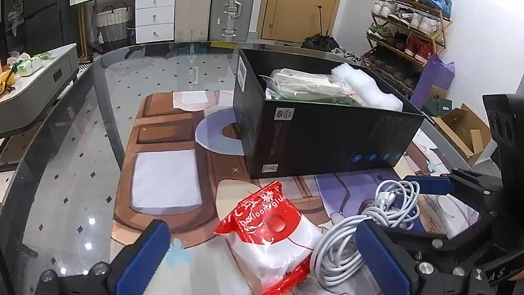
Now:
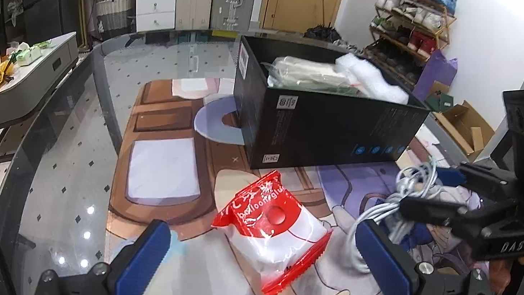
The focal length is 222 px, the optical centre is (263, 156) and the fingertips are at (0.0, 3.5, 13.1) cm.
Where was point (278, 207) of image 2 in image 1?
[278, 216]
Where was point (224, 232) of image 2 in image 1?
[226, 239]
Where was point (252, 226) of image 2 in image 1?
[253, 233]
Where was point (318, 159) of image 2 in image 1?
[316, 168]
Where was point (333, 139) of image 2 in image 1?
[330, 148]
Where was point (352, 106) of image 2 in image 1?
[348, 115]
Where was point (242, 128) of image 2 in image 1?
[242, 140]
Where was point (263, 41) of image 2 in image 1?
[261, 53]
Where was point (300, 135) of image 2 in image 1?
[297, 145]
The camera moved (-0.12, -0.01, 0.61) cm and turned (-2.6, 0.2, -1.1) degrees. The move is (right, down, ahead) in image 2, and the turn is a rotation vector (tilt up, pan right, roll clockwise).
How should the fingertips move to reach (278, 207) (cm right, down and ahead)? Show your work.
Match in image 1: (278, 216)
Lens distortion: small
Without the rotation = (278, 216) rotated by (2.6, -0.2, 1.1) degrees = (276, 206)
Parallax in x = 276 - 278 = -2 px, too small to triangulate
Depth ~ 13.1 cm
Right of the camera = (x - centre x) * depth / focal length = (278 - 263) * 13.1 / 222 = 0.9 cm
Down from the camera = (y - centre y) * depth / focal length = (207 - 156) * 13.1 / 222 = 3.0 cm
From the fingertips = (right, down, depth) - fingertips = (0.9, 3.0, 13.1) - (0.0, 3.5, 13.1) = (0.9, -0.5, 0.0) cm
Between the fingers? yes
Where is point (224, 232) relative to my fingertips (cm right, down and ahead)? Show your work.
Match in image 1: (226, 239)
Lens distortion: small
Without the rotation = (226, 239) rotated by (2.6, -0.2, 1.1) degrees = (224, 227)
Parallax in y = 227 - 232 = -5 px, too small to triangulate
Depth ~ 13.1 cm
Right of the camera ~ -2.4 cm
Down from the camera ~ 4.7 cm
From the fingertips = (right, down, depth) - fingertips = (-2.4, 4.7, 13.1) - (0.0, 3.5, 13.1) = (-2.4, 1.2, 0.0) cm
Between the fingers? maybe
